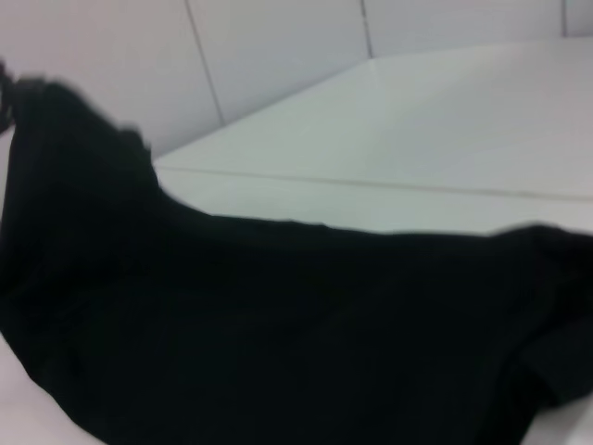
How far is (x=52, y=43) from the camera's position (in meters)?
0.801

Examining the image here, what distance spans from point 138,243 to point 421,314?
0.239 metres

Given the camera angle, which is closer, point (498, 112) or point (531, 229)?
point (531, 229)

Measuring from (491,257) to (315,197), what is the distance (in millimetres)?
231

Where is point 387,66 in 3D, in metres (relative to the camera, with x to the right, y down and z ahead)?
(0.171, -0.316, 1.127)

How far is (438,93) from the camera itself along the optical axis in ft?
2.712

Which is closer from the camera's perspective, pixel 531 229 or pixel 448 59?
pixel 531 229

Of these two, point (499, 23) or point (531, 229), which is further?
point (499, 23)

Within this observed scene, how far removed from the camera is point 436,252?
390 mm

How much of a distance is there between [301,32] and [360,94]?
0.222m

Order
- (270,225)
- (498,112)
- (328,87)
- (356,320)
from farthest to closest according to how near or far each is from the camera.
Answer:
1. (328,87)
2. (498,112)
3. (270,225)
4. (356,320)

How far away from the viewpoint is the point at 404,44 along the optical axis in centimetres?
115.1

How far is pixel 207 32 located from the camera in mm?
958

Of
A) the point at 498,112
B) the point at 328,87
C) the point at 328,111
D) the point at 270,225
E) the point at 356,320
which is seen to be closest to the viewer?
the point at 356,320

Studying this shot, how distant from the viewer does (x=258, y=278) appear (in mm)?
415

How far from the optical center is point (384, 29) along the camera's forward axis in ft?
3.819

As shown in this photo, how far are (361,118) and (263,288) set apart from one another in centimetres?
47.3

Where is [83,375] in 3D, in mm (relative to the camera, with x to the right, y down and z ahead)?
(-140, 97, 363)

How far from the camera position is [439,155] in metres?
0.588

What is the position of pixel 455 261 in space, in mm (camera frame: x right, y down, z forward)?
(101, 25, 372)

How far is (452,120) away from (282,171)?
8.56 inches

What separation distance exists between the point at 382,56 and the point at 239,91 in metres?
0.362

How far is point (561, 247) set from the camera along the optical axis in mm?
358
